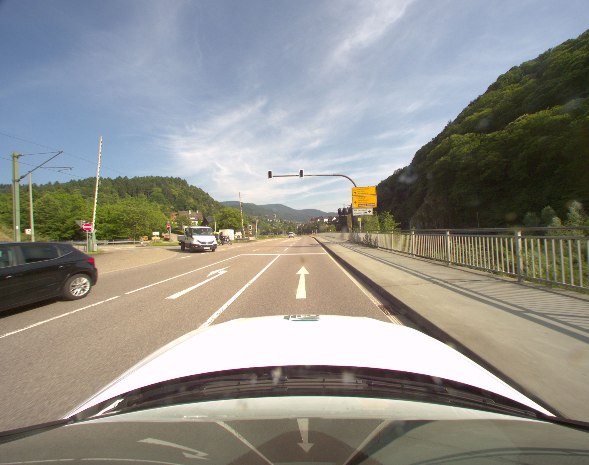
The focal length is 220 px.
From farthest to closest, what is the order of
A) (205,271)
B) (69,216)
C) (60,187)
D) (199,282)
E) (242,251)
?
1. (60,187)
2. (69,216)
3. (242,251)
4. (205,271)
5. (199,282)

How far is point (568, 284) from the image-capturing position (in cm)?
480

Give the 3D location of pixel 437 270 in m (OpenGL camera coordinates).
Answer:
(4.26, -1.20, -6.77)

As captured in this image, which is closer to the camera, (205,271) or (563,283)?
(563,283)

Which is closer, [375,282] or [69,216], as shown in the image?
[375,282]

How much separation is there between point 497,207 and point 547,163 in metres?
22.8

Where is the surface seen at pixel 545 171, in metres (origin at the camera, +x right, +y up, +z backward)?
(77.96, 18.59, -69.47)

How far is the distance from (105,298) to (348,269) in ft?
25.0

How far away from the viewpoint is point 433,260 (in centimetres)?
850

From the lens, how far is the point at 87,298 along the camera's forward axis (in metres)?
5.46

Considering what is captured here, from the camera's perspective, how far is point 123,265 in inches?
819

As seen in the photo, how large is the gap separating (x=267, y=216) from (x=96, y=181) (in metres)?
36.3

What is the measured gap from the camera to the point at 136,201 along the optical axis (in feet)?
188

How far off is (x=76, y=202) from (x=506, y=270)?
92.4 m

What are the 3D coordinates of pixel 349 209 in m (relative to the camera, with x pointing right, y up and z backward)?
(4.71, 2.00, -20.58)

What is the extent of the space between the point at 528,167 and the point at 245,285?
316 ft

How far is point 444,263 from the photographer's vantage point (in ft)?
25.4

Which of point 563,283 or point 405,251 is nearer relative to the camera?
point 563,283

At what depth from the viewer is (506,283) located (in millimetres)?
4890

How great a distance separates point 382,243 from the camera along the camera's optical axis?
13656 millimetres

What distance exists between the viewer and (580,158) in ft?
187

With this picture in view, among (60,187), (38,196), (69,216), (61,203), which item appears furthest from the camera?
(60,187)

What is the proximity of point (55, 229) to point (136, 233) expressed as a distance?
21.8 meters
